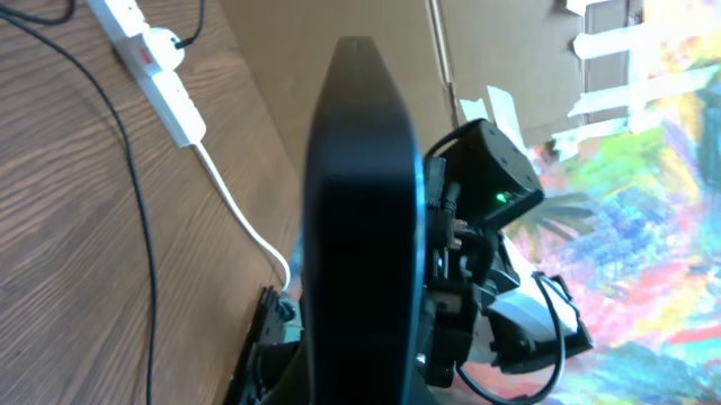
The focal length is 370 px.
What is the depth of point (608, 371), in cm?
147.5
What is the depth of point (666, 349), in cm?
139.4
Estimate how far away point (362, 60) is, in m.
0.080
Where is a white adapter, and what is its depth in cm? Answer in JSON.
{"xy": [143, 44], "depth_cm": 43.3}
